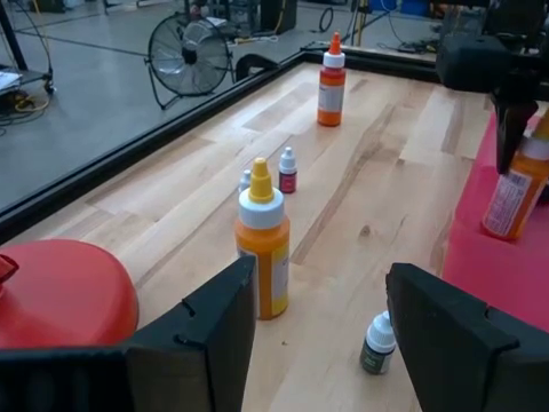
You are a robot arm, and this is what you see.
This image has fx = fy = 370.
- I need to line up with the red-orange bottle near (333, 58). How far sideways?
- Maybe 4 cm right.
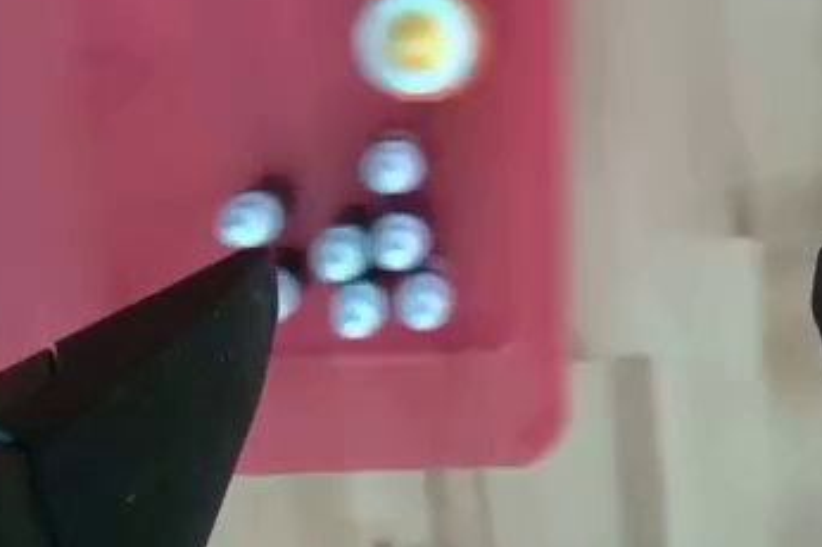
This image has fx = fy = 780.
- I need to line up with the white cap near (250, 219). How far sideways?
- Maybe 9 cm left.
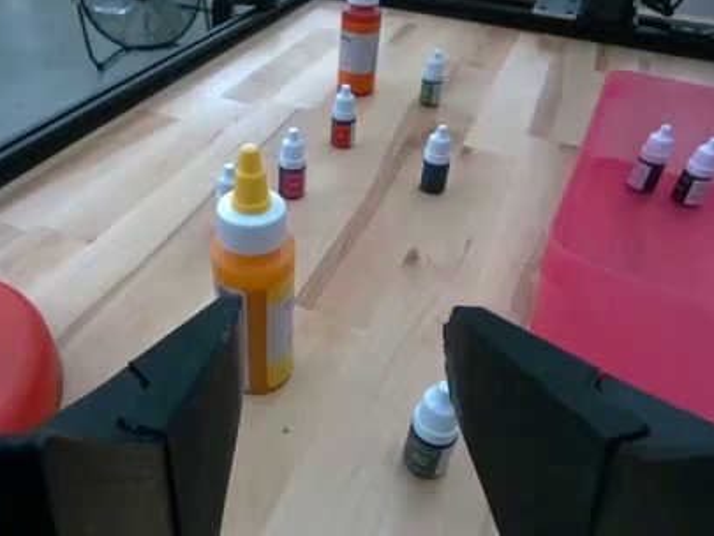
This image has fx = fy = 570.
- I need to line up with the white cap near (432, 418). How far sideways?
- Maybe 4 cm right.
